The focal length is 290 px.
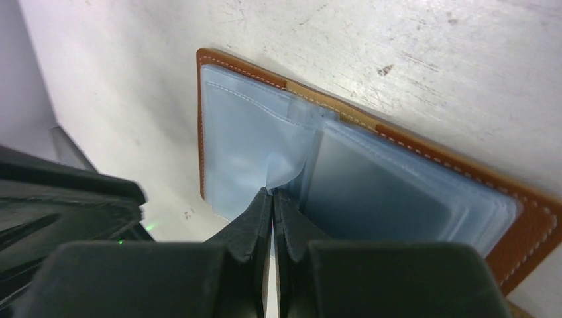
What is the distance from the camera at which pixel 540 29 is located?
69 millimetres

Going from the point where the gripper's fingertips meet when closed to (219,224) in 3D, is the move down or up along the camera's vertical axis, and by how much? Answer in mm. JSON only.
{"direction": "down", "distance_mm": 32}

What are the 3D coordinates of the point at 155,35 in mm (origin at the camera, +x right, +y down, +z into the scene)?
(-79, -78, 182)

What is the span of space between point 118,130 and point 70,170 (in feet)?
0.524

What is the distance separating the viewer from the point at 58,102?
423 mm

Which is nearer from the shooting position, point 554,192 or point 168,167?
point 554,192

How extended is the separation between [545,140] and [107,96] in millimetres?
318

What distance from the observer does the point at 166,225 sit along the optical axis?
0.975ft

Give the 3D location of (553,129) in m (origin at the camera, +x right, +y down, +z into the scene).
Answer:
(0.071, -0.008, 0.074)

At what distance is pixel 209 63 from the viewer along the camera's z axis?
0.498 feet

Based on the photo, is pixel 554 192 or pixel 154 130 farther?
pixel 154 130

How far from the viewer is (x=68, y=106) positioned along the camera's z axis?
0.392m

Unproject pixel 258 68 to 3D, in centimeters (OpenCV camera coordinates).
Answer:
(-0.9, -4.1, 13.2)

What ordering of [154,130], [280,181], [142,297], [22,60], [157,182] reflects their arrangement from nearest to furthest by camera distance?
[142,297] < [280,181] < [154,130] < [157,182] < [22,60]

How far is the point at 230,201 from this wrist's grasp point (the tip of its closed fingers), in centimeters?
3.9

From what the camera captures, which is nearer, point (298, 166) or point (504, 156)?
point (504, 156)

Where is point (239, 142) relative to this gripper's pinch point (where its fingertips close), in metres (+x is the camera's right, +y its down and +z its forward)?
(-0.018, -0.027, 0.003)

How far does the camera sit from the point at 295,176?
131mm

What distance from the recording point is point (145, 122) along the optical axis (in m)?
0.239

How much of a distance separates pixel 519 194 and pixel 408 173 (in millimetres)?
30

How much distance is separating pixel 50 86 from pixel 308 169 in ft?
1.547

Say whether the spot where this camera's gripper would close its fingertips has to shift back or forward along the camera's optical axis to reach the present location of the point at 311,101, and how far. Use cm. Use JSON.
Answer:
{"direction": "back", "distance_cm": 3.1}

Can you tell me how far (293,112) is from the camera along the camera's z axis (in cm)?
12.2

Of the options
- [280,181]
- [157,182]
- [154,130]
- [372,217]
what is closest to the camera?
[372,217]

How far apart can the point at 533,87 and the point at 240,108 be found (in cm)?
10.9

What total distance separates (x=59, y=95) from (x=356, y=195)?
1.528 feet

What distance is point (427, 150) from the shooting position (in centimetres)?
9.4
